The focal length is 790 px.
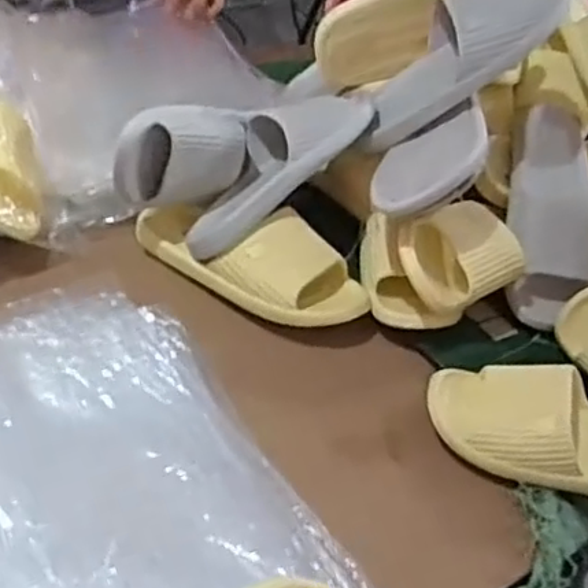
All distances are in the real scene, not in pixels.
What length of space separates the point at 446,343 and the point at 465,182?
169mm

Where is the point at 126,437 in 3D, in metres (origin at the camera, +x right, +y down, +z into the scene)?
(-0.130, 0.113, 0.618)

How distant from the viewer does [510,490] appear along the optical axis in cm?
68.2

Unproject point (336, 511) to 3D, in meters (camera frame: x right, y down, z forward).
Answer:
(0.037, 0.191, 0.677)

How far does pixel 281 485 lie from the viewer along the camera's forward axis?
23.51 inches

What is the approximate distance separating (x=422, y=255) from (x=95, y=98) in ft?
1.552

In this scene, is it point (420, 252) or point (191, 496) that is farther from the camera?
point (420, 252)

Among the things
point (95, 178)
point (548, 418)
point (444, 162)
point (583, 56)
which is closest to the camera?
point (548, 418)

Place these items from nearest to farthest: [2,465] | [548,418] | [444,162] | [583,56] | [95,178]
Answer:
[2,465], [548,418], [444,162], [95,178], [583,56]

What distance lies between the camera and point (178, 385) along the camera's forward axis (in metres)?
0.675

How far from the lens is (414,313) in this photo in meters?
0.812

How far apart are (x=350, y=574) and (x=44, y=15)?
844 millimetres

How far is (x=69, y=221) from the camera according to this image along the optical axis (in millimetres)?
881

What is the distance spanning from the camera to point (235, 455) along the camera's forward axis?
24.10 inches

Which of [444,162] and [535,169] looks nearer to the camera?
[444,162]

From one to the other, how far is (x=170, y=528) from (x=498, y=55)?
0.610m

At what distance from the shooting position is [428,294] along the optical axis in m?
0.769

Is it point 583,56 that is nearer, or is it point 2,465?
point 2,465

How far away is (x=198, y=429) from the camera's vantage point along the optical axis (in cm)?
63.1

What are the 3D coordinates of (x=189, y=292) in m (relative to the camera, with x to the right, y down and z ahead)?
(-0.104, 0.000, 0.811)

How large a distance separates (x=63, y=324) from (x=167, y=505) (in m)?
0.213

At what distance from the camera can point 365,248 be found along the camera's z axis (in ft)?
2.910

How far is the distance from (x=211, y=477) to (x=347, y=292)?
0.995 feet
